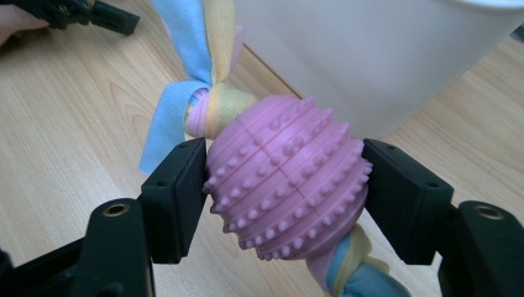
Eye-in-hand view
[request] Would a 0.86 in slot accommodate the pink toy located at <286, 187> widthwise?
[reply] No.
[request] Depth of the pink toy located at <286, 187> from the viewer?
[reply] 76 mm.
